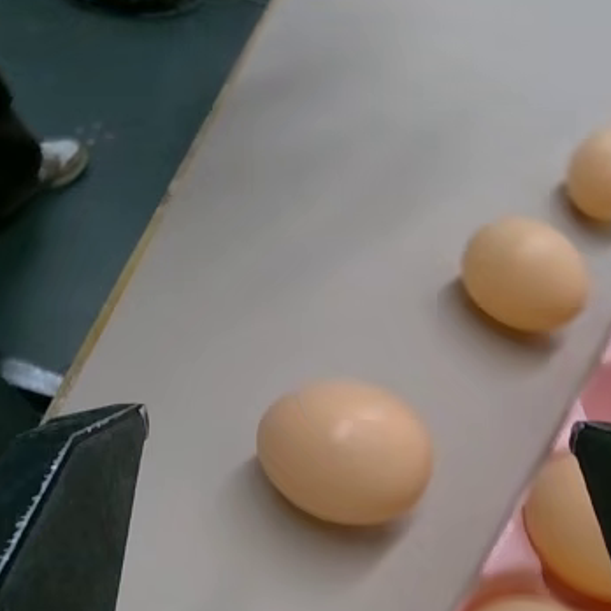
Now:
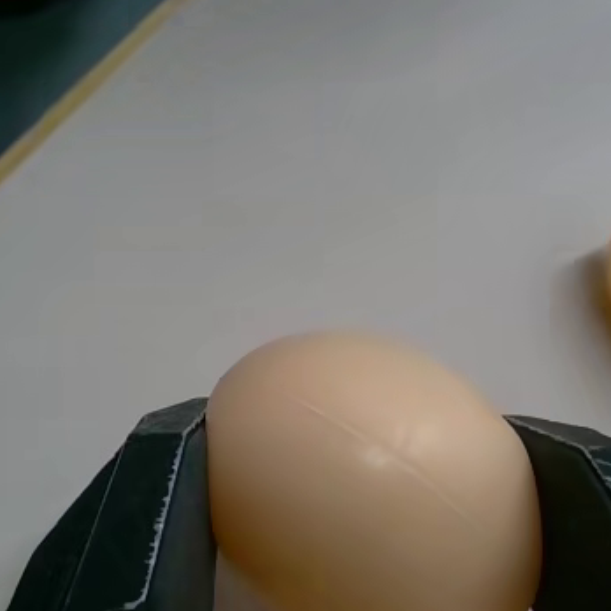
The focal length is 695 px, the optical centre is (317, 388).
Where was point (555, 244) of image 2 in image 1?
[430, 277]
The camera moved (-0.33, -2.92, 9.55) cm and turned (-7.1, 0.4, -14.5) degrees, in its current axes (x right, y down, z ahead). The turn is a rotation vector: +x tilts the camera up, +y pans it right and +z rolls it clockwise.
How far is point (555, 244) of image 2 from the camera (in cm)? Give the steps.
In image 1: (430, 277)
Lens distortion: small
With the camera's turn undone = (430, 277) rotated by (7.1, -0.4, 14.5) degrees = (464, 220)
Shift in x = 464 - 555 = -91 px
Pixels from centre = 464 - 317 = 147 px
Depth = (focal length * move right - pixels from centre * move ahead) / shift = (695 * (-0.33) - 147 * 9.55) / (-91) = (-229.35 - 1403.85) / (-91) = -1633.2 / (-91) = 17.9 cm
